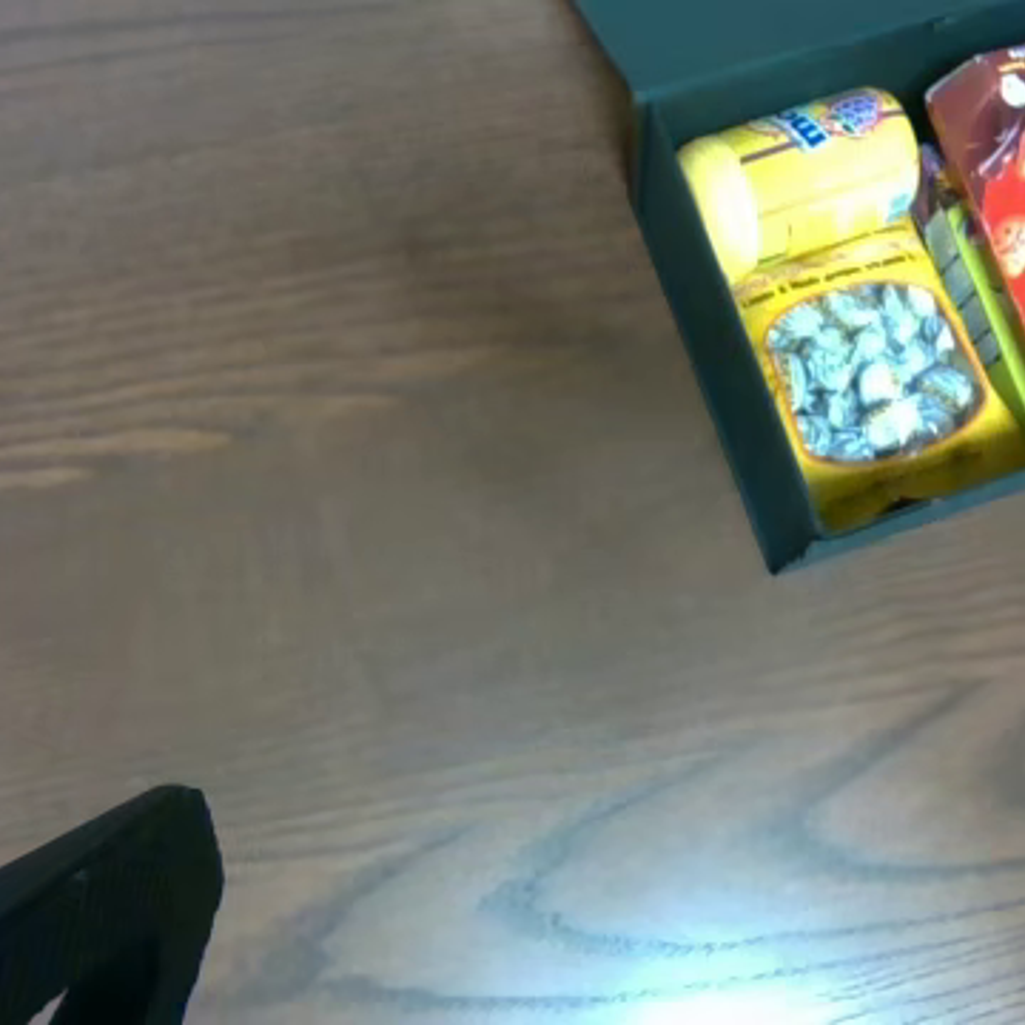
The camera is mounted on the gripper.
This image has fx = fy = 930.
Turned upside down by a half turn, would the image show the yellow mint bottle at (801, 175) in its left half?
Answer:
yes
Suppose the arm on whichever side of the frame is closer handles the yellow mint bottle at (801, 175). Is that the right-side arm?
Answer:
yes
